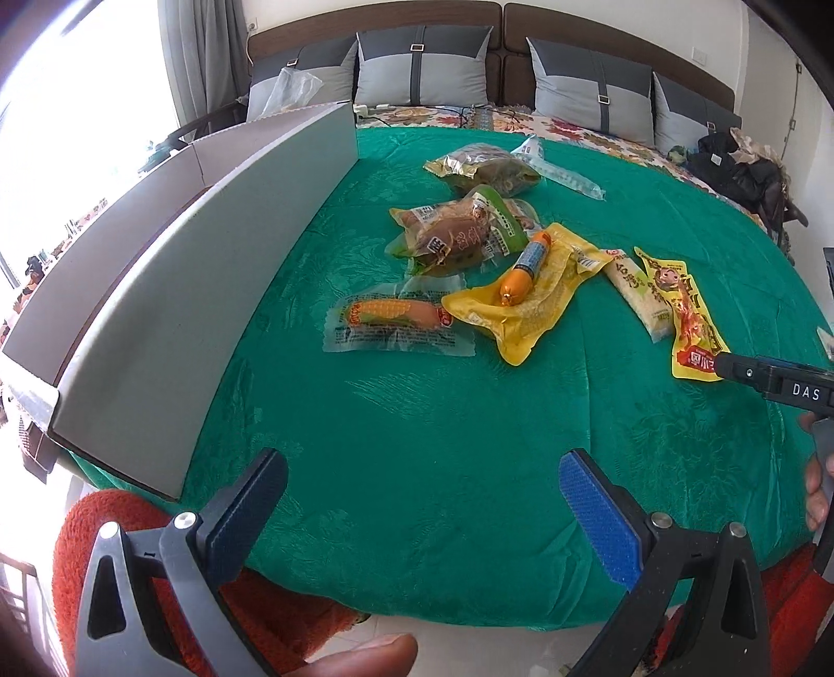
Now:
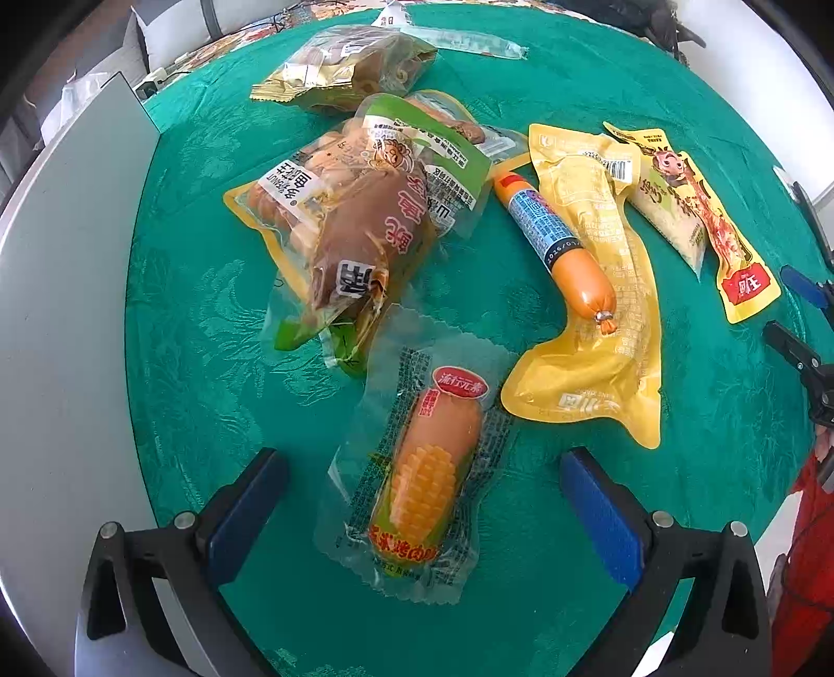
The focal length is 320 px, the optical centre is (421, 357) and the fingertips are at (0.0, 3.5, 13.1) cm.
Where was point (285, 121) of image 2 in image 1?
[437, 189]
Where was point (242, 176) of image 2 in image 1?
[403, 205]
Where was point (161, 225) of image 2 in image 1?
[345, 207]
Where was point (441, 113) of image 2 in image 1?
[516, 209]
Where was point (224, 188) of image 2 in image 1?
[391, 206]
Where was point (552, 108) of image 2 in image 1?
[598, 232]
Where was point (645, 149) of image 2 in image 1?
[652, 265]
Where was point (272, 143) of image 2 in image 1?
[426, 198]
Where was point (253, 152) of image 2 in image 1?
[414, 198]
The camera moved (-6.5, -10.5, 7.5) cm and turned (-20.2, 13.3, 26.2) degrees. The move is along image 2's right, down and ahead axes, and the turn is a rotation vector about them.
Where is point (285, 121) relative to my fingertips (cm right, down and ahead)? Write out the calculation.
Match in image 1: (437, 189)
Lens distortion: too large to triangulate
Estimated depth ≈ 16.1 cm
Right of the camera ≈ -9.4 cm
Down from the camera ≈ -16.3 cm
From the fingertips = (right, down, depth) − fingertips = (-9.4, -16.3, 16.1) − (0.0, 3.5, 13.1) = (-9.4, -19.8, 3.0) cm
Between the fingers? no
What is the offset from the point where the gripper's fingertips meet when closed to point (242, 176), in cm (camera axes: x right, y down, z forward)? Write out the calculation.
Match in image 1: (403, 205)
Lens distortion: too large to triangulate
Estimated depth ≈ 14.7 cm
Right of the camera ≈ -10.7 cm
Down from the camera ≈ -10.8 cm
From the fingertips = (right, down, depth) − fingertips = (-10.7, -10.8, 14.7) − (0.0, 3.5, 13.1) = (-10.7, -14.3, 1.6) cm
Between the fingers? no
